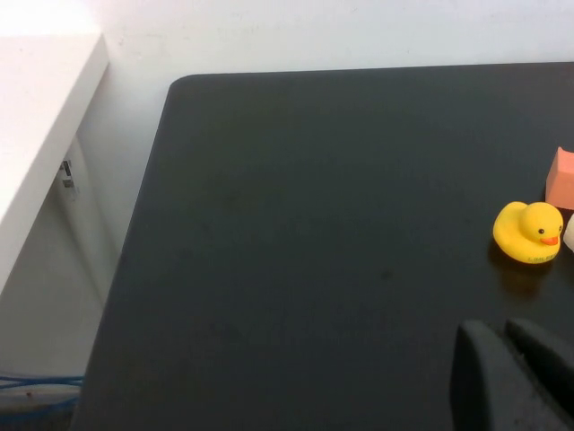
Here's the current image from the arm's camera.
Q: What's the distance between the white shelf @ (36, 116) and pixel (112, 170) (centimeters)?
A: 25.1 cm.
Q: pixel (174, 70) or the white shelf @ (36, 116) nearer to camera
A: The white shelf @ (36, 116).
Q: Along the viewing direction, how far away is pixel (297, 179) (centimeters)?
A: 52.1 cm.
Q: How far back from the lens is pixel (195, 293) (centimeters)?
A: 41.2 cm.
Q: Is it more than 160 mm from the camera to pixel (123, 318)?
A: Yes.
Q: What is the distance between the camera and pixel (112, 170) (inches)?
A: 30.9 in.
